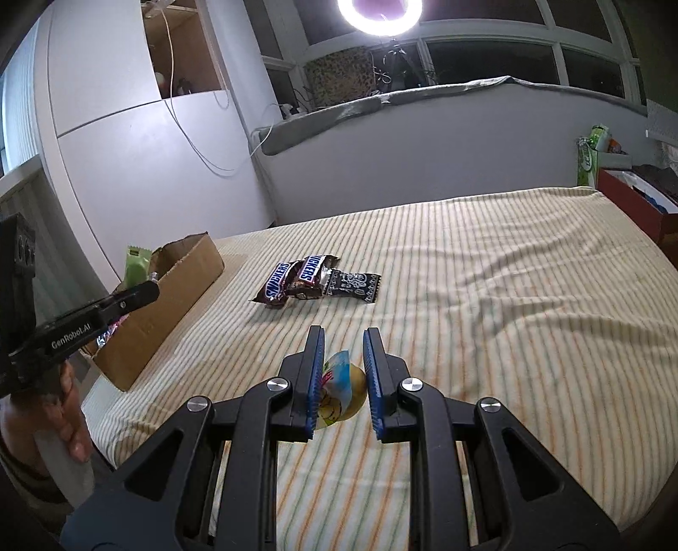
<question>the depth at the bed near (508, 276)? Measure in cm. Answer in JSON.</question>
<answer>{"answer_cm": 19.5}</answer>
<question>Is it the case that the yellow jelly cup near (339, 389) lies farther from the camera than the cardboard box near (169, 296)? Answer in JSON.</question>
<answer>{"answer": false}</answer>
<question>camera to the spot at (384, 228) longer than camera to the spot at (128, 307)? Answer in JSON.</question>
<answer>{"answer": true}</answer>
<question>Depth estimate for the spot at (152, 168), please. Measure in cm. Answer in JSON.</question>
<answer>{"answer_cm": 43.8}</answer>
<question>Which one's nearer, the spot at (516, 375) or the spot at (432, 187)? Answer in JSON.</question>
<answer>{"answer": "spot at (516, 375)"}</answer>
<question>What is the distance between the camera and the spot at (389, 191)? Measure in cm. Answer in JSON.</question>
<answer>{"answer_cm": 77.4}</answer>
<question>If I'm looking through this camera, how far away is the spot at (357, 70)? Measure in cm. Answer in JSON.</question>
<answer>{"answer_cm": 107.4}</answer>
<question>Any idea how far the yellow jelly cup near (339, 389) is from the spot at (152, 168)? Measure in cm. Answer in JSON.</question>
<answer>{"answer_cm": 60.4}</answer>
